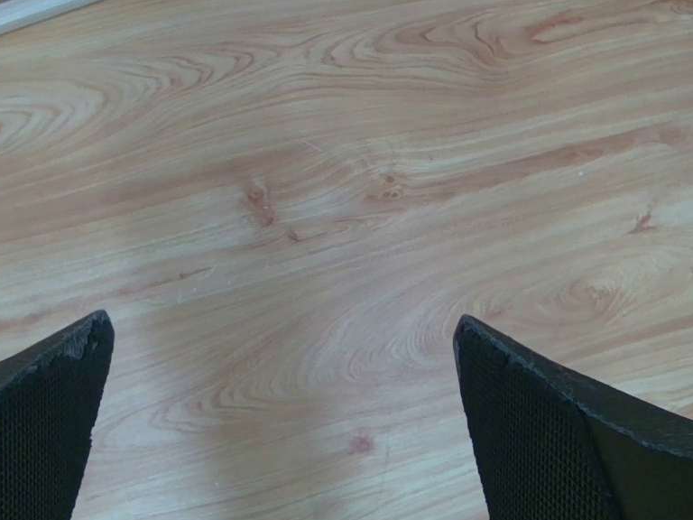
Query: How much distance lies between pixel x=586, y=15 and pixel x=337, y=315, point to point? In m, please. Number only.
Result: 0.300
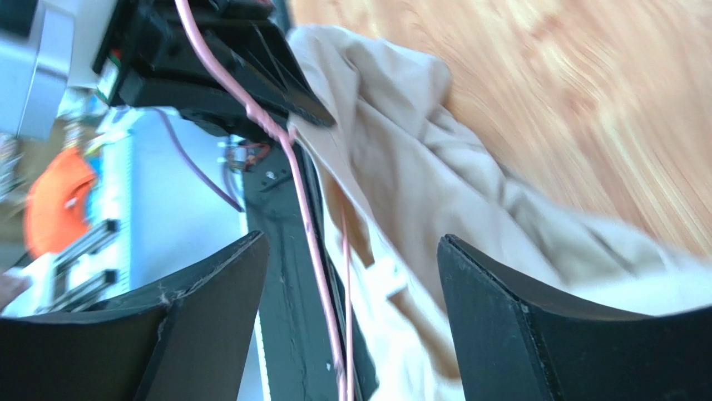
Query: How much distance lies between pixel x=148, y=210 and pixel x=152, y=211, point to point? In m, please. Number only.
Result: 0.019
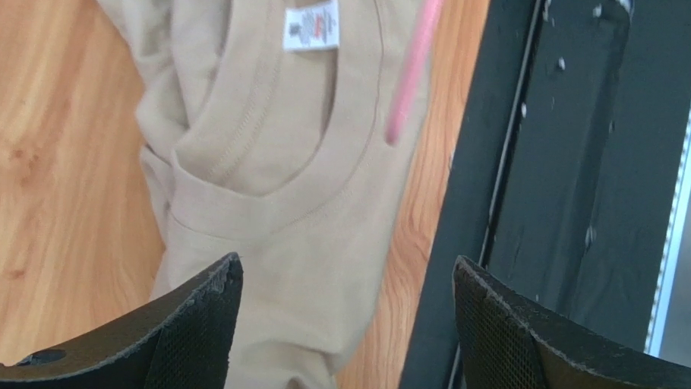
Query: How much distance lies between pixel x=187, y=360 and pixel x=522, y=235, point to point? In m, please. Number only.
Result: 0.281
